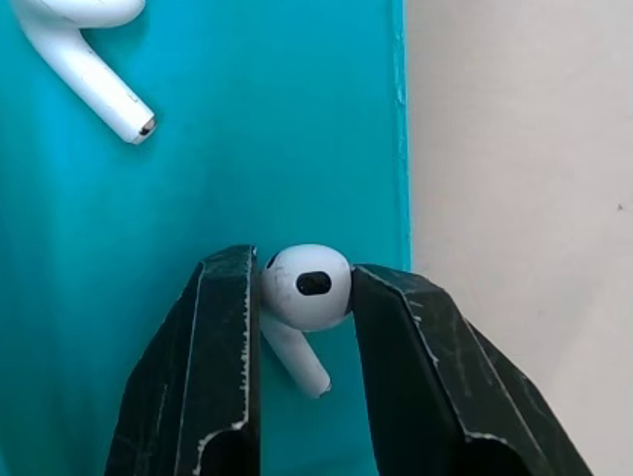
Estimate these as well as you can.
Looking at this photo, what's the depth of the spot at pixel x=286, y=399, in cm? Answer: 11.2 cm
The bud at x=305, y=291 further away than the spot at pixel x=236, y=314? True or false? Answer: true
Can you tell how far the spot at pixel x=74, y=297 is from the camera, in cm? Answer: 9.4 cm
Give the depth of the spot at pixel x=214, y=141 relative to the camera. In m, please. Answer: 0.097 m
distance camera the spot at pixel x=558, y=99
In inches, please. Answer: 4.7 in
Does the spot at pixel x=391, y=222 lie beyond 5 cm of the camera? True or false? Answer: true
